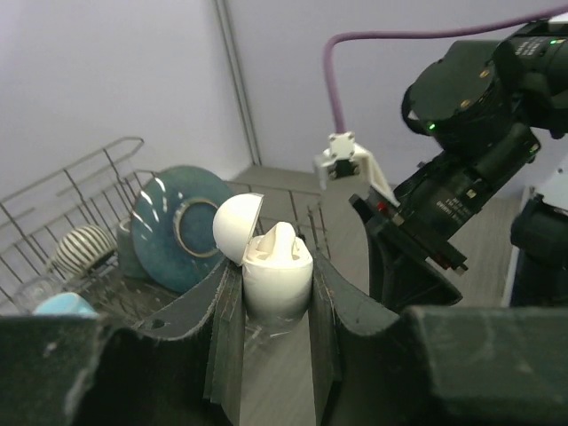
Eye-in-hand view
**Question:** How far from the camera would you say the white rounded plastic charging case at <277, 275> is? Use mm. Just the number.
**Answer:** 107

**Question:** What's the depth of the spot at pixel <127, 316> in this frame? Use mm. Just the number.
**Answer:** 598

**Question:** Please tell me the depth of the spot at pixel <506, 242> as seen from the camera. Use mm. Just the number.
**Answer:** 607

**Question:** how far away is the spot at pixel <381, 142> from the camera in this shot
Use mm. Just the number.
**Answer:** 849

**Question:** Give me the depth of the spot at pixel <493, 108>. Use mm. Just the number.
**Answer:** 226

**Question:** depth from camera for the spot at pixel <516, 96>
Use mm. Just the number.
**Answer:** 248

**Question:** How far does the spot at pixel <488, 398> lie from the point of view of this shot? Use mm. Just the number.
**Answer:** 30

